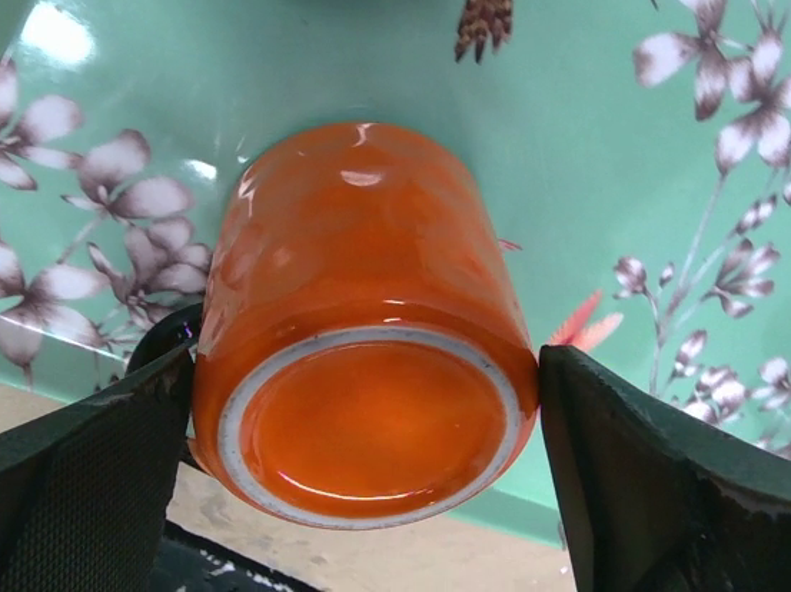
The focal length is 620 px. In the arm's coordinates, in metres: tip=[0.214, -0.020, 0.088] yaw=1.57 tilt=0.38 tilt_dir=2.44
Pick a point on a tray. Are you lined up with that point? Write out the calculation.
Tray: pixel (707, 145)
Going straight down, the gripper lands at: (379, 358)
Offset right in the image ≈ 0.141 m
Offset up in the image ≈ 0.016 m
Image right, in the arm's axes = (cos(yaw), sin(yaw)) = (cos(1.57), sin(1.57)) = (0.001, 1.000)
Image up, in the arm's axes = (-sin(yaw), cos(yaw)) = (-1.000, 0.001)
Move = offset right × image right + offset up × image up = 0.141 × (0.001, 1.000) + 0.016 × (-1.000, 0.001) = (-0.016, 0.141) m
Goal = tip + move = (0.214, -0.020) + (-0.016, 0.141) = (0.198, 0.121) m
Distance to move = √((-0.016)² + 0.141²) = 0.142 m
Lined up (within 0.02 m)? 0.142 ≥ 0.02, so no
